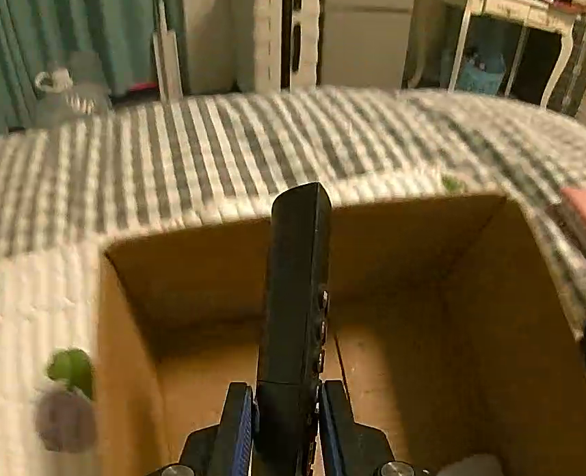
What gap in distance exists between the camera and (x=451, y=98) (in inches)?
19.36

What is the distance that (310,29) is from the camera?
4.946ft

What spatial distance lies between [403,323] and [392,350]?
2.2 centimetres

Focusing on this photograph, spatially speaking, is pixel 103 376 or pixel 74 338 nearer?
pixel 103 376

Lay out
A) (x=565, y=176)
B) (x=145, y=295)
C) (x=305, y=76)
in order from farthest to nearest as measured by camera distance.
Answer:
(x=305, y=76), (x=565, y=176), (x=145, y=295)

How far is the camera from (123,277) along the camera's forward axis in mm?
196

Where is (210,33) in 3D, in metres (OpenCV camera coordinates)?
(-0.381, -0.990, 1.822)

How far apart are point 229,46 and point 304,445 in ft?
6.785

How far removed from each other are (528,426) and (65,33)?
2144 mm

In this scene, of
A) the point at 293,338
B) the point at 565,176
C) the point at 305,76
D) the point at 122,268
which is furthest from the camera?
the point at 305,76

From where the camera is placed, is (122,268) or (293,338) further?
(122,268)

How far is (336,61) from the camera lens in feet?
5.434

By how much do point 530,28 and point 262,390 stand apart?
2.552 meters

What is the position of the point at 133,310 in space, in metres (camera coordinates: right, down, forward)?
(-0.085, 0.037, 0.211)

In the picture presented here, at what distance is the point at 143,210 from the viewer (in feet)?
1.081

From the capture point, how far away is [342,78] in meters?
1.718

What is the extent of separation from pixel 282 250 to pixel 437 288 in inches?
8.11

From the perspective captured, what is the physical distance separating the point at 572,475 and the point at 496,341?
97 mm

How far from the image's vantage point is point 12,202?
1.065 ft

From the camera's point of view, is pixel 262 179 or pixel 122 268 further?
pixel 262 179

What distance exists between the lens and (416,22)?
1.826 meters

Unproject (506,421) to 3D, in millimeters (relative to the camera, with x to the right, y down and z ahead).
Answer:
(133, 109, 218)

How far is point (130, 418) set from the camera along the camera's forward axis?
167 millimetres
